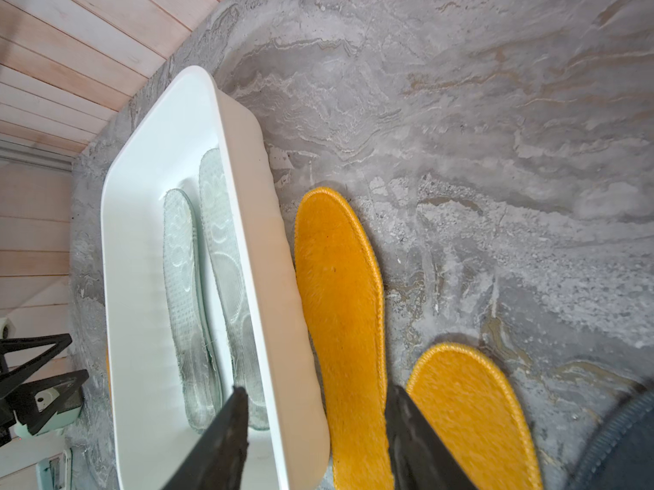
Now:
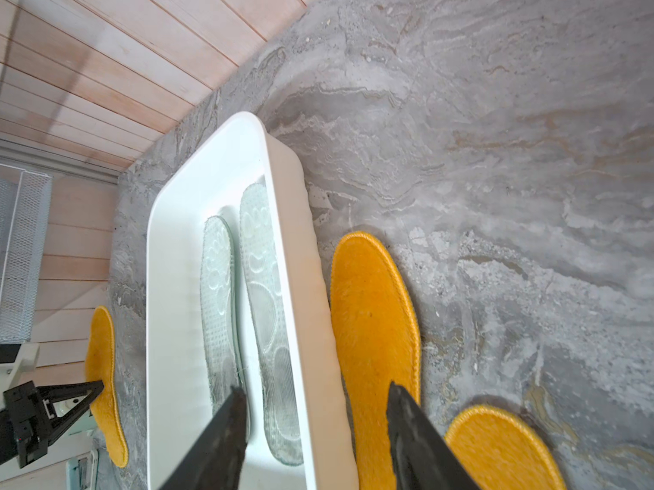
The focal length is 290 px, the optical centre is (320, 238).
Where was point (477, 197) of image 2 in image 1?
[433, 139]
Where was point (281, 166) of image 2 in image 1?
[236, 125]
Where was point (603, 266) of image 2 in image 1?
[552, 192]
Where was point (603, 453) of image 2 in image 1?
[553, 371]
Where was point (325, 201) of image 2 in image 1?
[285, 161]
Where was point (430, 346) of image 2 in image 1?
[393, 293]
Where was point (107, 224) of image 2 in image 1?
[63, 214]
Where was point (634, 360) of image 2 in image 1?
[580, 280]
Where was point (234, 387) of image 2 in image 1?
[203, 362]
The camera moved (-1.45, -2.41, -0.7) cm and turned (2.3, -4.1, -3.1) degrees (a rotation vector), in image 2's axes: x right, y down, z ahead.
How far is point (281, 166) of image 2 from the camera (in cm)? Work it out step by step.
Same point in image 1: (236, 125)
Lens distortion: small, but non-square pixels can throw off triangulation
Estimated depth ≈ 25.4 cm
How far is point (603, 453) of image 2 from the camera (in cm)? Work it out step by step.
Same point in image 1: (553, 371)
Lens distortion: small, but non-square pixels can throw off triangulation
Estimated depth ≈ 14.8 cm
